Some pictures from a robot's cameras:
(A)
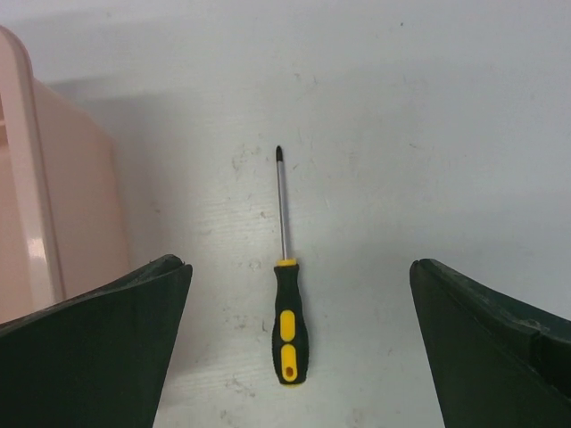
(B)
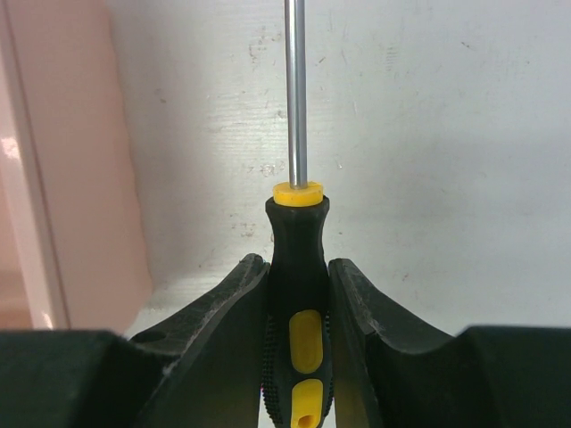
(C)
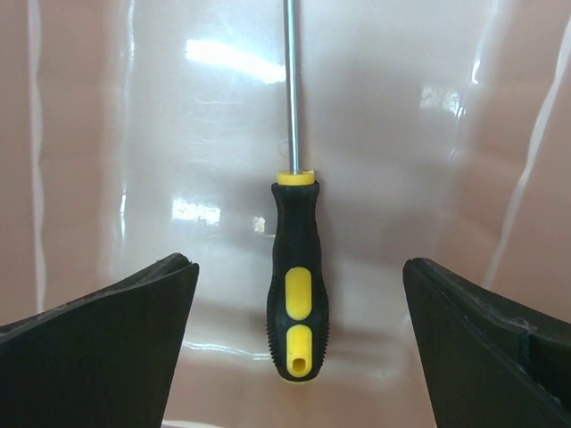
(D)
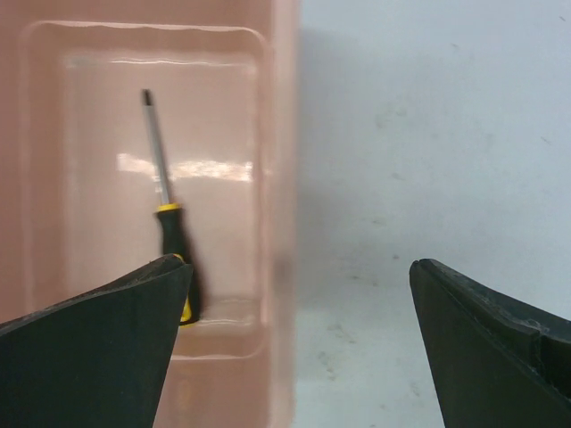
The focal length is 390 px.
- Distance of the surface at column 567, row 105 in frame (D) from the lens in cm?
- about 34.2 centimeters
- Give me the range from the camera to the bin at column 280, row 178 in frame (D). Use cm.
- about 19.8 centimeters
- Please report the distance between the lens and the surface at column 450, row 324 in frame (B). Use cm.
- about 30.9 centimeters
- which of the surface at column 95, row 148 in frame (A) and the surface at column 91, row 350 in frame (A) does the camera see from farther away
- the surface at column 95, row 148 in frame (A)
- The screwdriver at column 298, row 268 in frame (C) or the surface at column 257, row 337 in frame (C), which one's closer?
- the screwdriver at column 298, row 268 in frame (C)
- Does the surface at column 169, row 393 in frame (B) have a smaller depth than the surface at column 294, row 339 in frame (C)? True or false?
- true
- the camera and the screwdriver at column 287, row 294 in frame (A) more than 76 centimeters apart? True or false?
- false
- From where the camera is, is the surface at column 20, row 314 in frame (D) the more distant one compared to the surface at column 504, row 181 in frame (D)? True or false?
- false
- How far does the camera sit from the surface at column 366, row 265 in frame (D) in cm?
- about 34.8 centimeters
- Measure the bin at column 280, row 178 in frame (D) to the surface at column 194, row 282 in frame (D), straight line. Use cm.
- about 17.5 centimeters
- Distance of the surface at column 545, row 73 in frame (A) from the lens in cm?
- about 33.2 centimeters
